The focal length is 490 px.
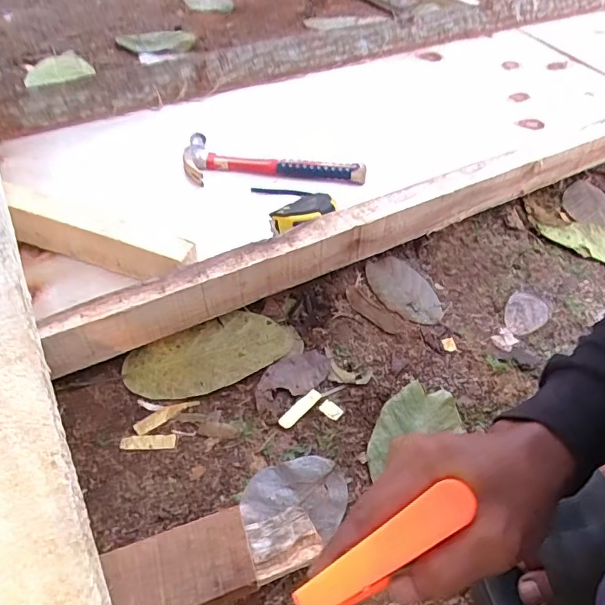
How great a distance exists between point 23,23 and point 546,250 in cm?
138.4

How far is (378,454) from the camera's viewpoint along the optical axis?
480 millimetres

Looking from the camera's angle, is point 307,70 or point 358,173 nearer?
point 358,173

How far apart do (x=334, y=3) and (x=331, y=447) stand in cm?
144.0

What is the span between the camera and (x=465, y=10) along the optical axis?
1080 mm

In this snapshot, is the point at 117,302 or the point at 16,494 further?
the point at 117,302

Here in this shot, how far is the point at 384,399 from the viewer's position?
532mm

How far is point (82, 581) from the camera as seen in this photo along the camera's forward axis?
306 mm

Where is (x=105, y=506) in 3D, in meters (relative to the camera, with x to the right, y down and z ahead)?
(-0.180, 0.187, 0.444)

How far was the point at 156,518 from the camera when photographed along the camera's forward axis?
44.1 centimetres

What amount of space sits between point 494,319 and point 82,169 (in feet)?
2.06

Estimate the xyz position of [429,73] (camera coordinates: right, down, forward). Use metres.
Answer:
(0.261, -0.469, 0.996)

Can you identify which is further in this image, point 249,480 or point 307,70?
point 307,70

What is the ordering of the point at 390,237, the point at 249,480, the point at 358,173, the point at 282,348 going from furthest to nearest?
1. the point at 358,173
2. the point at 390,237
3. the point at 282,348
4. the point at 249,480

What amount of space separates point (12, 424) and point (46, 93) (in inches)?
22.39

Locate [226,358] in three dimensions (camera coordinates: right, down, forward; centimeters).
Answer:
(-8.6, 6.4, 55.3)

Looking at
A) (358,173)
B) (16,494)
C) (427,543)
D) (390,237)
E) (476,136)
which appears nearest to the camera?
(427,543)

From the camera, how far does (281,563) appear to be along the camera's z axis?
386mm

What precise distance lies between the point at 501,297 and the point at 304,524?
1.295 feet

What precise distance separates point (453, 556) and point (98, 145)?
2.430ft

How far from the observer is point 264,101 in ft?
2.85

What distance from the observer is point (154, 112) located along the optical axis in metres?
0.80

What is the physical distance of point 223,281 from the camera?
20.44 inches
